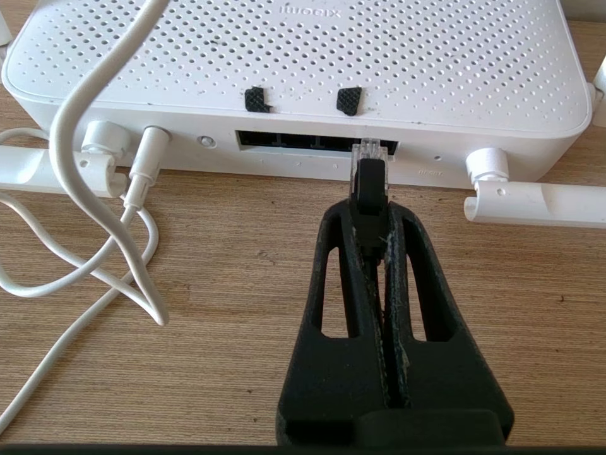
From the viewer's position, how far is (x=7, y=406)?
14.0cm

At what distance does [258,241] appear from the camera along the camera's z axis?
166mm

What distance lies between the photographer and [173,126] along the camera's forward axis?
0.160 m

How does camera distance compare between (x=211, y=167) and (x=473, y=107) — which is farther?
(x=211, y=167)

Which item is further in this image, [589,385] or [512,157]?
[512,157]

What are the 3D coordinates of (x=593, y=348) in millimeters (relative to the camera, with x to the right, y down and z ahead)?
(104, 43, 135)

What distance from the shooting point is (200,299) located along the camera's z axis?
15.6 cm

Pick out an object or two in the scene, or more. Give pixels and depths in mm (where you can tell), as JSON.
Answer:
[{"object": "ethernet cable", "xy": [368, 184]}, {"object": "router", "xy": [308, 62], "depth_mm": 159}]

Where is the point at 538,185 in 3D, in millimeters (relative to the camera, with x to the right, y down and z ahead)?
(88, -16, 144)

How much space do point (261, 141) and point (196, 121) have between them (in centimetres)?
2.7

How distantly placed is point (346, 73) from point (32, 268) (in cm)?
14.4

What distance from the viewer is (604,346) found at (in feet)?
0.442

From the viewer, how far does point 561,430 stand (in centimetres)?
12.2

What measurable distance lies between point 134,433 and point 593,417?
0.151 m

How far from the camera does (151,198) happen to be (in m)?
0.179

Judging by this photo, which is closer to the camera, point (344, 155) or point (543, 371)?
point (543, 371)

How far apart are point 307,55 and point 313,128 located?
0.033 meters

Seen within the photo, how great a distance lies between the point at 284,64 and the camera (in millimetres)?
159
